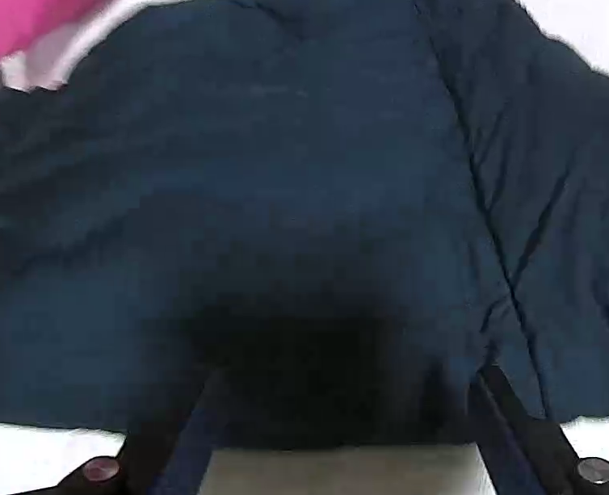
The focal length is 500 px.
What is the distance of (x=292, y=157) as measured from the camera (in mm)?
238

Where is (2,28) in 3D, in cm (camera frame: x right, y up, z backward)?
(-36.8, 25.8, -47.6)

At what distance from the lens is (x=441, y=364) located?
6.82 inches

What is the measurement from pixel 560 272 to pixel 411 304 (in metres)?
0.06

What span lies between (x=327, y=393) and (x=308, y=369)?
0.039ft

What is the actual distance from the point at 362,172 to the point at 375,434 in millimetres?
116

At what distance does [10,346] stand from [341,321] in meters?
0.16

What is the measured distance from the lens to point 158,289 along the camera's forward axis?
209mm

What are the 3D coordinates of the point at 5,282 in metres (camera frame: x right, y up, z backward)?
(-0.161, -0.019, -0.232)

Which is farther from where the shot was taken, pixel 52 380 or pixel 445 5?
pixel 445 5

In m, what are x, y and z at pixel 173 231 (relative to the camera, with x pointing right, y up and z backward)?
(-0.060, 0.007, -0.223)

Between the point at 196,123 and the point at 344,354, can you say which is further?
the point at 196,123

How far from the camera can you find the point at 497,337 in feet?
0.57

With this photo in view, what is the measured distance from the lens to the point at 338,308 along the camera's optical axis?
193 mm

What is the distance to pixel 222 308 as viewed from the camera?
0.20 metres

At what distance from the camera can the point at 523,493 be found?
0.246 feet

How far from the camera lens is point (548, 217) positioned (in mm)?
197

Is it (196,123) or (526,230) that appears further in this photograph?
(196,123)

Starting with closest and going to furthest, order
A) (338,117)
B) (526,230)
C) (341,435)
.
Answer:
(341,435), (526,230), (338,117)

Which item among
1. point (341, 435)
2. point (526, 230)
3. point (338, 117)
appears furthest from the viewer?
point (338, 117)

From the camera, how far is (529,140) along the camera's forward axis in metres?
0.22

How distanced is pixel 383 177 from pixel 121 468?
0.17 m

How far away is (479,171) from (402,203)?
42 mm
